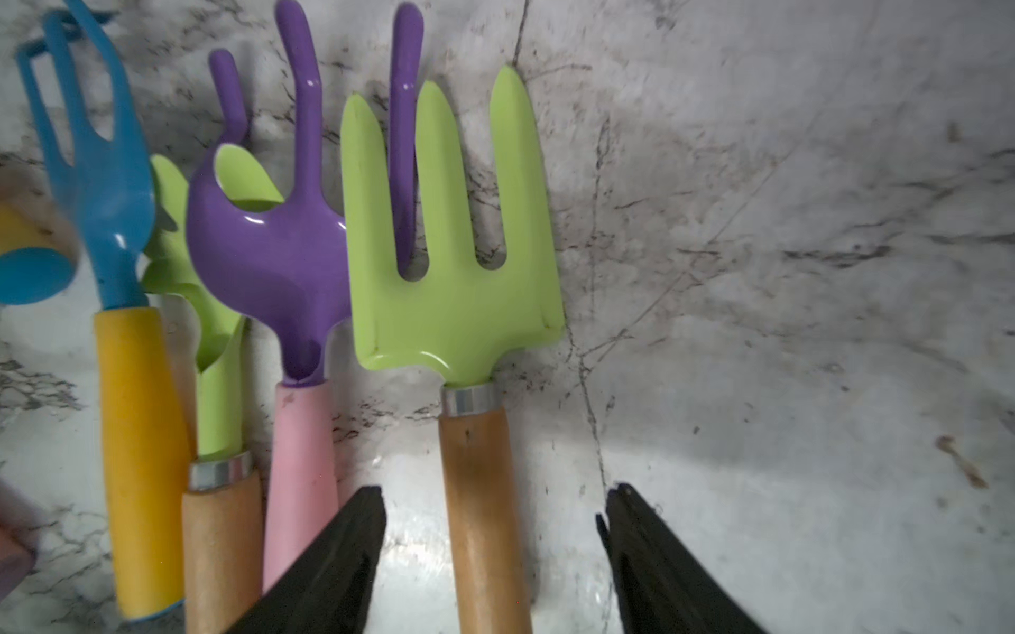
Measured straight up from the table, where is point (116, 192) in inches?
0.9 inches
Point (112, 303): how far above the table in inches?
0.7 inches
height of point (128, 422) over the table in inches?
0.8 inches
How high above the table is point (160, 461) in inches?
0.6 inches
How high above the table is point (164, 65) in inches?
0.0 inches
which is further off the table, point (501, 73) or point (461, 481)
Point (461, 481)
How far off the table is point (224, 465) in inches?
0.6 inches
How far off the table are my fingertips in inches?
1.3 inches
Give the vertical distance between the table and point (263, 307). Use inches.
0.9 inches
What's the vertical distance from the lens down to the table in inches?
5.0 inches
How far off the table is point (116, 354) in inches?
0.8 inches
